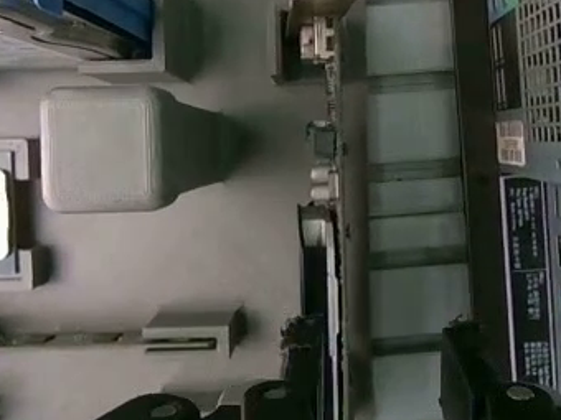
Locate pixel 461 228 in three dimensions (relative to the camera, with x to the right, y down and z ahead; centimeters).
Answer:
(8.2, 0.8, 28.9)

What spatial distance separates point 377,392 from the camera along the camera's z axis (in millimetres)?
303

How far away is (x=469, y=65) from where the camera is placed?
26.5 cm

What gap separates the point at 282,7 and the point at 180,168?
9.8 cm

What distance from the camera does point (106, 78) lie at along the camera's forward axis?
0.876 ft

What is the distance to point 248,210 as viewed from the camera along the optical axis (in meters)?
0.293

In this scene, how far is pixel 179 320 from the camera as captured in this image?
0.286 meters

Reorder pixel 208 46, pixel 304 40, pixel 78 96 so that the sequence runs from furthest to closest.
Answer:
pixel 208 46 > pixel 304 40 > pixel 78 96

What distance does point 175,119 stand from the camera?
0.165 m

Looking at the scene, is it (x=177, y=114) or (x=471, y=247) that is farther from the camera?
(x=471, y=247)

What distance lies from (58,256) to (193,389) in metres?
0.085

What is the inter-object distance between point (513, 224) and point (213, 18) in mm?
159

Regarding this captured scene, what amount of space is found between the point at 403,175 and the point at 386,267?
43mm

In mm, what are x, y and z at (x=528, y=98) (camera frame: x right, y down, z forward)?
(88, -40, 221)

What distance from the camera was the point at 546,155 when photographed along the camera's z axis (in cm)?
20.6

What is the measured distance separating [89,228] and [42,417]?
8.8 centimetres

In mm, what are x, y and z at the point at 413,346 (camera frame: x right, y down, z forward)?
(61, 62, 298)

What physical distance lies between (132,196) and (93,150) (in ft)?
0.045

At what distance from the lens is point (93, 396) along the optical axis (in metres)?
0.307

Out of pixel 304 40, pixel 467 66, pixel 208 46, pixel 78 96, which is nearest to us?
pixel 78 96

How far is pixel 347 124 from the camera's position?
28.5 centimetres

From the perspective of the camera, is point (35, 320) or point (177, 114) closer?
point (177, 114)

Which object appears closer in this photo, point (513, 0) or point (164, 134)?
point (164, 134)
